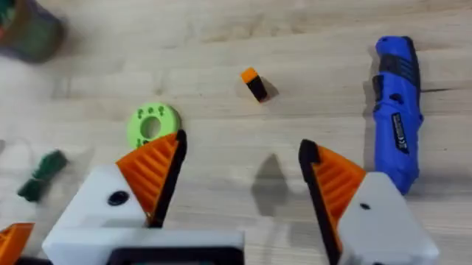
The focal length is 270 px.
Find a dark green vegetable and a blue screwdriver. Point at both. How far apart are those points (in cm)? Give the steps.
Dark green vegetable: pixel (43, 175), depth ≈ 46.8 cm
Blue screwdriver: pixel (395, 126), depth ≈ 31.9 cm
Gap across the image ≈ 53.3 cm
Depth gap = 46.8 − 31.9 = 14.9 cm
Distance = √(gap across the image² + depth gap²) = √(53.3² + 14.9²) = 55.3 cm
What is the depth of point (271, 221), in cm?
37.4
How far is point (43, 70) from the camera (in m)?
0.552
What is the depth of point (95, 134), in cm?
48.2
